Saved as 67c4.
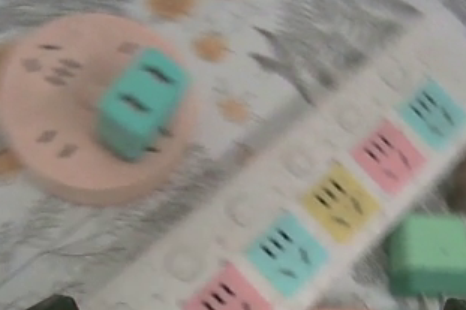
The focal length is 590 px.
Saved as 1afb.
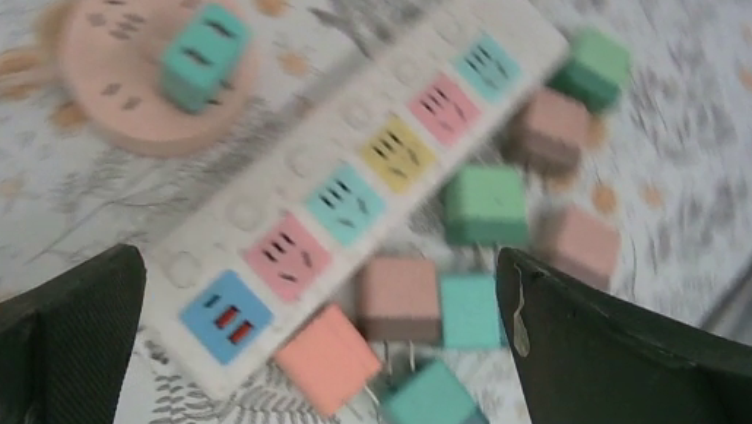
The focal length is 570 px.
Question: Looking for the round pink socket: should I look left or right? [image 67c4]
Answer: Left.

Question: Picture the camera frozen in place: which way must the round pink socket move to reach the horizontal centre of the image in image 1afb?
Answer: Right.

